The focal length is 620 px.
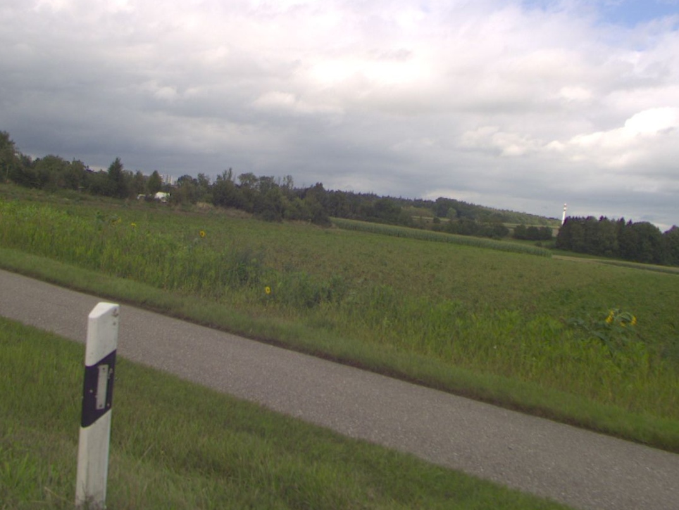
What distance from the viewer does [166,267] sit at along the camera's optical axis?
40.0ft

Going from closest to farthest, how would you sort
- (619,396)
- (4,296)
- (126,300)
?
(619,396)
(4,296)
(126,300)

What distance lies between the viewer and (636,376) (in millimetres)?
8157

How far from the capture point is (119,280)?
11.1 metres

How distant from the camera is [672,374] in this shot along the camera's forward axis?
8.59 meters

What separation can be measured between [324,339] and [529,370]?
275 centimetres

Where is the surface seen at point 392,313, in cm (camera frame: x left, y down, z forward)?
(-83, 90, 1022)

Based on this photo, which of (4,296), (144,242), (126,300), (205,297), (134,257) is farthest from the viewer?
(144,242)

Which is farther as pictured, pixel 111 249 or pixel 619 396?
pixel 111 249

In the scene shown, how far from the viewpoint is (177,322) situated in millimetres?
8932

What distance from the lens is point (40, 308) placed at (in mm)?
8259

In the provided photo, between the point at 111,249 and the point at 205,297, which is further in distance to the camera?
the point at 111,249

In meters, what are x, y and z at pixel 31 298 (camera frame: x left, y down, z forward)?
(4.57, 0.62, 8.94)

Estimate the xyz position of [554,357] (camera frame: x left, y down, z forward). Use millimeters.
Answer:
(-2962, 1349, 9081)

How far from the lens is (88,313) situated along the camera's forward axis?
8.41m

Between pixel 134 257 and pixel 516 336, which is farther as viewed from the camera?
pixel 134 257

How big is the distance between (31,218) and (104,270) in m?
4.35

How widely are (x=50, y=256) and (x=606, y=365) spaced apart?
34.6 feet

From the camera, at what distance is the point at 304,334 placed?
8725 mm

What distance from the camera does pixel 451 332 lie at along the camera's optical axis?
10.0 m

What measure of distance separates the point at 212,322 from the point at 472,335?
3944 mm

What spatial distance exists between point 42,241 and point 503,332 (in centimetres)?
979

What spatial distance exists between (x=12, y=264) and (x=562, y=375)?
32.0 feet
